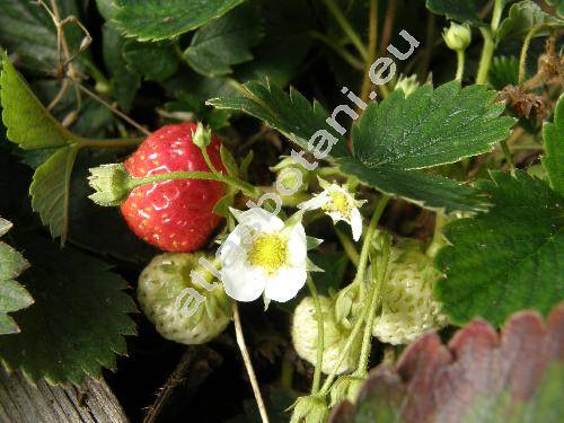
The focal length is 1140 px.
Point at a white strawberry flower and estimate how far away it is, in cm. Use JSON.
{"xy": [264, 257], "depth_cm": 24.9}
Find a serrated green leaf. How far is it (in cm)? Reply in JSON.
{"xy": [430, 128], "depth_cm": 25.2}
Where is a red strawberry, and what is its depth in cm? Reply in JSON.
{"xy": [177, 197], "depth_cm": 26.5}
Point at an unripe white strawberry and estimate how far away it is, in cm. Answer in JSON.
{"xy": [407, 298], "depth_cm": 25.9}
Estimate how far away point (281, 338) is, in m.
0.297
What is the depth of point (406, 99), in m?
0.256
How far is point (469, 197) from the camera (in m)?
0.234
